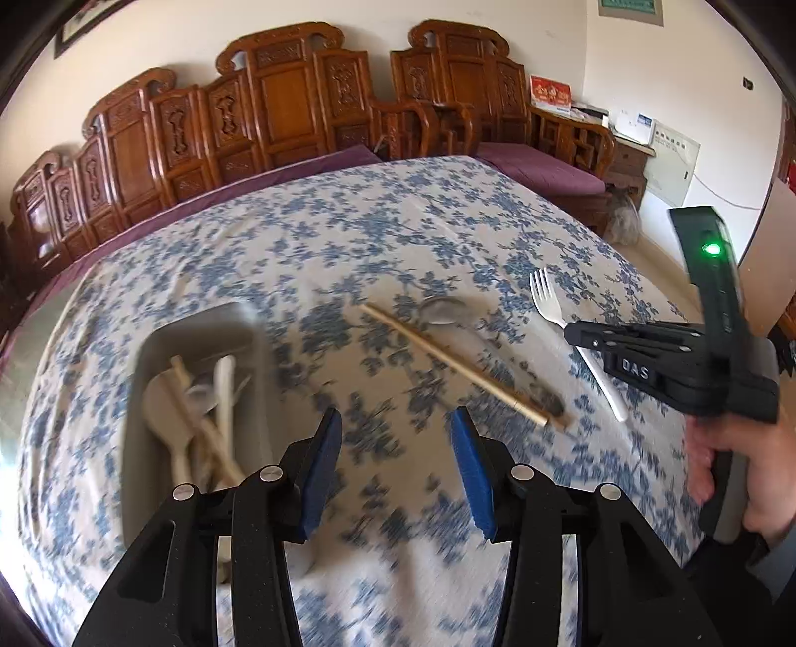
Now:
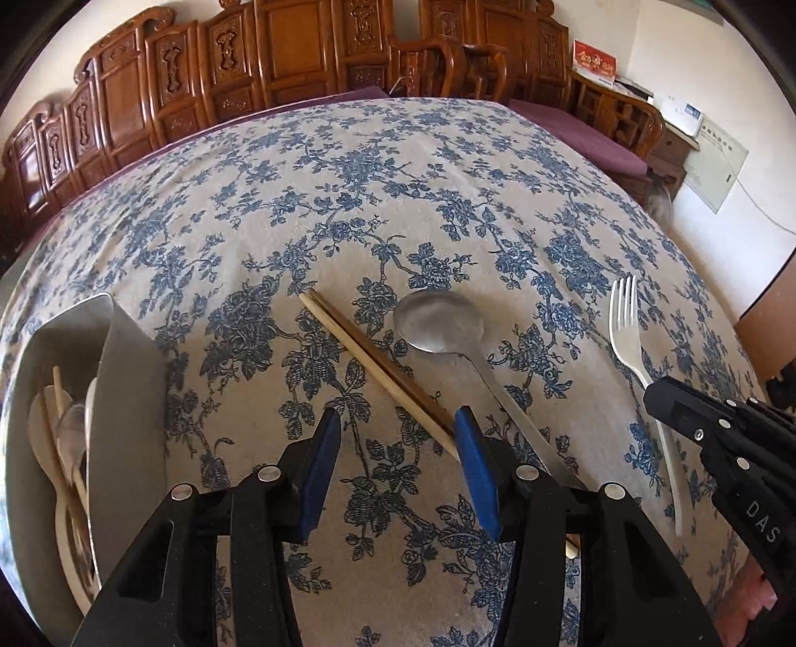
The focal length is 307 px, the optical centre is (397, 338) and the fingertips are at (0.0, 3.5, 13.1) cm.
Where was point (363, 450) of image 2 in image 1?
[414, 375]
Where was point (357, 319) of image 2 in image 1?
[397, 315]
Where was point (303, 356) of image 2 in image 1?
[370, 335]
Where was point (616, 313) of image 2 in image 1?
[538, 291]
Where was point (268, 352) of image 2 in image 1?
[347, 335]
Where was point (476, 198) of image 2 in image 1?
[457, 240]
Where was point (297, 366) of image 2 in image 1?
[367, 340]
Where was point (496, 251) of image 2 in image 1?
[472, 271]
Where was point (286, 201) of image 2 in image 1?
[331, 251]
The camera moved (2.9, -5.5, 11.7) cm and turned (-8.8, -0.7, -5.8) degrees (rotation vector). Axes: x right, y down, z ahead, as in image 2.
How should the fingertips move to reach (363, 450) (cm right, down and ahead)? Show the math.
Same point in image 1: (414, 375)
Lens distortion: small
Without the rotation = (414, 375) rotated by (8.8, 0.7, 5.8) degrees = (416, 329)
Shift in y = 329 − 450 = -121 px
Pixels from centre = 329 − 338 = -9 px
Depth = (focal length × move down − pixels from centre × move ahead) / shift = (307 × (-5.5) − (-9) × 11.7) / (-121) = (-1688.5 − (-105.3)) / (-121) = -1583.2 / (-121) = 13.1 cm
Right of the camera ≈ -1.5 cm
Down from the camera ≈ 5.0 cm
From the fingertips = (right, down, depth) − fingertips = (-1.5, 5.0, 13.1) − (0.0, 3.5, 13.1) = (-1.5, 1.5, 0.0) cm
Between the fingers? maybe
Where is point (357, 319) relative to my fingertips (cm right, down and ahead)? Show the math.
Same point in image 1: (397, 315)
Lens distortion: small
Without the rotation = (397, 315) rotated by (8.8, 0.7, 5.8) degrees = (406, 267)
Shift in y = 267 − 319 = -52 px
Pixels from centre = 267 − 338 = -71 px
Depth = (focal length × move down − pixels from centre × move ahead) / shift = (307 × (-5.5) − (-71) × 11.7) / (-52) = (-1688.5 − (-830.7)) / (-52) = -857.8 / (-52) = 16.5 cm
Right of the camera = (x − centre x) × depth / focal length = (357 − 397) × 16.5 / 307 = -2.1 cm
Down from the camera = (y − centre y) × depth / focal length = (319 − 338) × 16.5 / 307 = -1.0 cm
From the fingertips = (right, down, depth) − fingertips = (-2.1, -1.0, 16.5) − (0.0, 3.5, 13.1) = (-2.1, -4.5, 3.4) cm
Between the fingers? no
